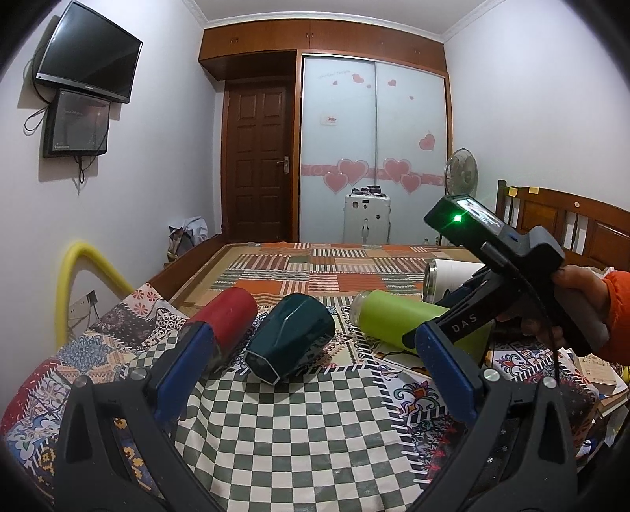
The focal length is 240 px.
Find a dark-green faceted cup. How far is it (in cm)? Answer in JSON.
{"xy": [289, 341], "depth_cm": 21.3}
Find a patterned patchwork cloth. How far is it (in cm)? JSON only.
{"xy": [291, 425], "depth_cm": 17.0}
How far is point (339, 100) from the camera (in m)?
1.910
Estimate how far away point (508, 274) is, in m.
0.132
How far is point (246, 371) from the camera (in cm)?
23.6
